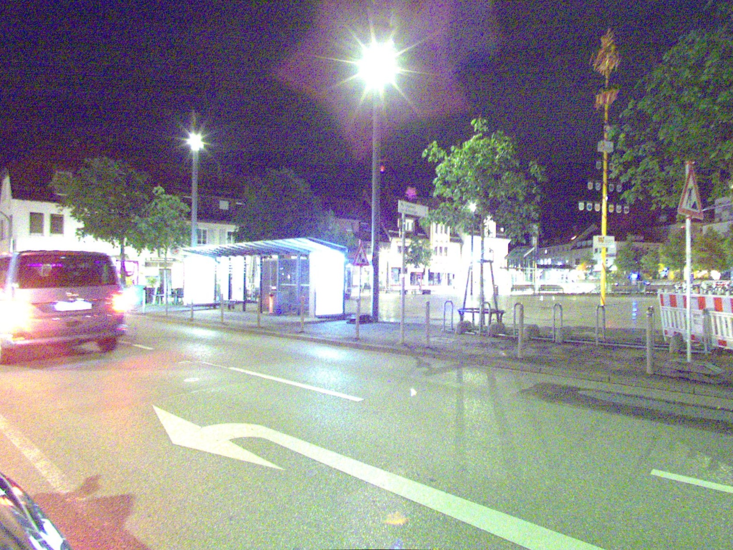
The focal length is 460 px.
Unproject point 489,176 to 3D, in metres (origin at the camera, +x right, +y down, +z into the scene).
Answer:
(3.12, -2.40, 11.41)

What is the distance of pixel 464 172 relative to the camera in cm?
1088

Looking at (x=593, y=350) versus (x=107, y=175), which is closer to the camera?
(x=593, y=350)

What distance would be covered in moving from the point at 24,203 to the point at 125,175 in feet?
41.0

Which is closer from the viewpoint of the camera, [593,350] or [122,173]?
[593,350]

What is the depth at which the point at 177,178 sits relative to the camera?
1673 inches

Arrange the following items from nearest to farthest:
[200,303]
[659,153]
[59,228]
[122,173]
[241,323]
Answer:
[659,153]
[241,323]
[200,303]
[122,173]
[59,228]

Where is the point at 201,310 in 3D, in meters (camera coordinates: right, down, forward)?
(-7.53, 1.58, 21.14)

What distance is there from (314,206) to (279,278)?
56.0 feet

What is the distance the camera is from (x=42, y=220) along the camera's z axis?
34.0 meters

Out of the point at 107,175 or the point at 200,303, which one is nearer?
the point at 200,303

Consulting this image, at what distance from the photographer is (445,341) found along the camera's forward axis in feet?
33.0

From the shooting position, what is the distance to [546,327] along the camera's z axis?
12547 mm

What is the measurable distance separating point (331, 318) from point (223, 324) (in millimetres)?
3402

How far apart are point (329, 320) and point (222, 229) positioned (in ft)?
96.5

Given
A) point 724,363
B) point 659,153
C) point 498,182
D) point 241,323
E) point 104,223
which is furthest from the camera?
point 104,223

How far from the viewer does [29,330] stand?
7.32 m

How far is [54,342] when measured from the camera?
24.7 feet

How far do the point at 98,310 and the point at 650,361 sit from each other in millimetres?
9303

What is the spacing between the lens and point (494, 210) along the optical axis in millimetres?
11736

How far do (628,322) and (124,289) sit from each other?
43.8 feet

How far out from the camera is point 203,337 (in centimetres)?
1194

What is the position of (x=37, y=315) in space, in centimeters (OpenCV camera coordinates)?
(-519, 62, 741)
